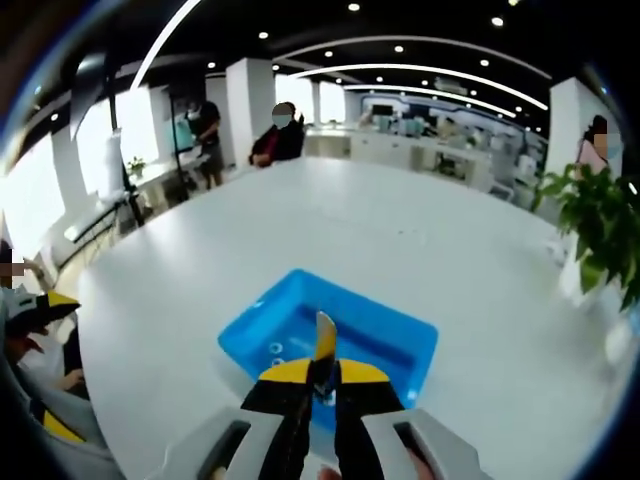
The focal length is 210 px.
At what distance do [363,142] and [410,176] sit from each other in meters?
1.829

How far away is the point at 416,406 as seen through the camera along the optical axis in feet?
0.498

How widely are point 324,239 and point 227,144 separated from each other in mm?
4066

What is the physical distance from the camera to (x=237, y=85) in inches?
98.14

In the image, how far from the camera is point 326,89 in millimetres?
4269

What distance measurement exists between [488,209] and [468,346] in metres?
0.557

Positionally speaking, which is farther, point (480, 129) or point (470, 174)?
point (480, 129)

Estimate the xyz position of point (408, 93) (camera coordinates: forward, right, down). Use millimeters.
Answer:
(3820, 2127, -3999)

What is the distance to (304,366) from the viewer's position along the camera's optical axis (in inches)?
3.59

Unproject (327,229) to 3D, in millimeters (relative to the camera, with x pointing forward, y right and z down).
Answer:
(418, 9, -49)

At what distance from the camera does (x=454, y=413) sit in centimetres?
13.5

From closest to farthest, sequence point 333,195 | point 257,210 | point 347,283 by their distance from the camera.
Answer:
1. point 347,283
2. point 257,210
3. point 333,195

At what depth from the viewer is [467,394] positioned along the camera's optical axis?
14.8cm

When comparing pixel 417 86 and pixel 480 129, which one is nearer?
pixel 480 129

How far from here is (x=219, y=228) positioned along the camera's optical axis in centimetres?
44.1

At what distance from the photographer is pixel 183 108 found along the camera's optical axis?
108.2cm

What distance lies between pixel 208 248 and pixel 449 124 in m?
5.427
